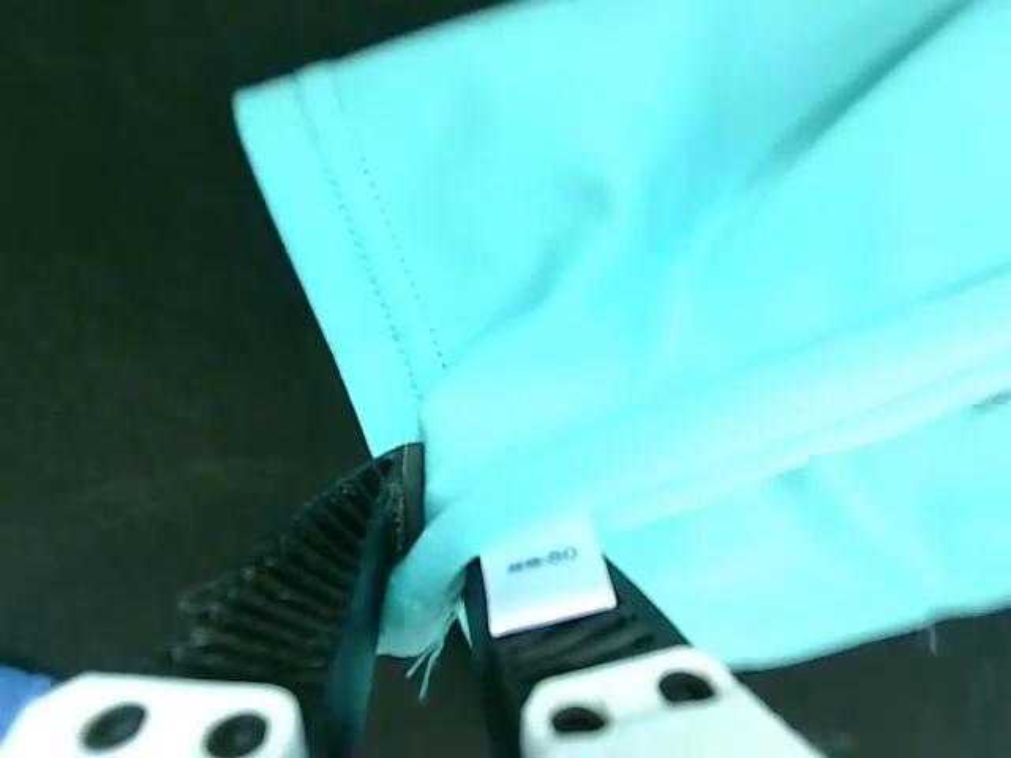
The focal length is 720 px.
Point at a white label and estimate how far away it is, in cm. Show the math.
Pixel: (544, 572)
Endpoints: (485, 591), (603, 561)
Size in pixels = sqrt((603 - 485)**2 + (591 - 561)**2) = 122 px
Actual size ~ 1.7 cm
Depth = focal length * actual size / size in pixels = 720 * 1.7 / 122 = 10.0 cm
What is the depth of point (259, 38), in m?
0.14
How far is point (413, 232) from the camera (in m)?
0.14
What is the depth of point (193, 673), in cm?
7.9
